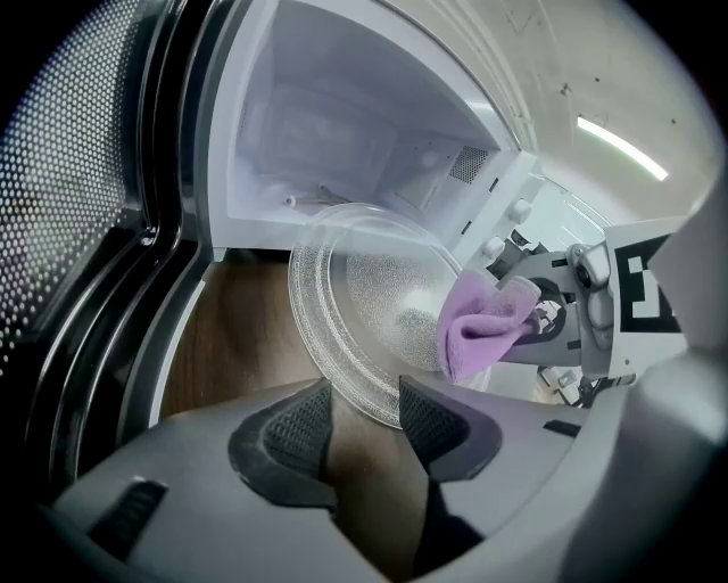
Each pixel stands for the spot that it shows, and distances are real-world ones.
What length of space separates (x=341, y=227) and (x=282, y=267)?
0.243 ft

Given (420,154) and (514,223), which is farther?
(420,154)

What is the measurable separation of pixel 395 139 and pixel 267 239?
384 millimetres

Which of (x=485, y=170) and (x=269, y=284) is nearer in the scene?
(x=269, y=284)

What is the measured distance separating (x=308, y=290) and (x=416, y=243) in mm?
176

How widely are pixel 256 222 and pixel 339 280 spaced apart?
0.303ft

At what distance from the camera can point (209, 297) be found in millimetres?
108

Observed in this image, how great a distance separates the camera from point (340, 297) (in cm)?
13.9

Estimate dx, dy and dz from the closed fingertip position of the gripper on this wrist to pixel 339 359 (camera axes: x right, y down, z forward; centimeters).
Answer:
(-2.3, -1.3, -0.6)

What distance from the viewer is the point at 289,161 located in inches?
11.48

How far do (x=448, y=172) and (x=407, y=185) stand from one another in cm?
9.4

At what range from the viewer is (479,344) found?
119 mm

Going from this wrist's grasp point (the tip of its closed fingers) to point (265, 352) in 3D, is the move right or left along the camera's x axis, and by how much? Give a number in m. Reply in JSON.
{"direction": "left", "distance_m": 0.075}

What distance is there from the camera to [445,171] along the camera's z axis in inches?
9.17

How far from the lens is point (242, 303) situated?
12.1 centimetres

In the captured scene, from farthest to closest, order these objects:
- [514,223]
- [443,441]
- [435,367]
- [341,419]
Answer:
1. [514,223]
2. [435,367]
3. [341,419]
4. [443,441]

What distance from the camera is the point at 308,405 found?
0.277ft

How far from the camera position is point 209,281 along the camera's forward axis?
0.374 ft

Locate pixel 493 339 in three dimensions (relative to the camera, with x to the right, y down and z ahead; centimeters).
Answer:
(10.5, 3.7, 11.8)

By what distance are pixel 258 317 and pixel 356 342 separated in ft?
0.254

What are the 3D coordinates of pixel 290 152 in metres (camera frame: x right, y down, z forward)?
(-0.151, -0.295, 0.279)

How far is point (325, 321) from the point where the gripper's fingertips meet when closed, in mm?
49

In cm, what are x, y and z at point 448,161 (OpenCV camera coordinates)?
(13.9, -21.9, 22.3)

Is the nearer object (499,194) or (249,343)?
(249,343)

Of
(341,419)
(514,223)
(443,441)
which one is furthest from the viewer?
(514,223)

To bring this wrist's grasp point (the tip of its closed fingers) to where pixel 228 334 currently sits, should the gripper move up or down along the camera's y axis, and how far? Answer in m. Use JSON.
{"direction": "up", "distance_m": 0.026}

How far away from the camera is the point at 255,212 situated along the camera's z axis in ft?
0.452
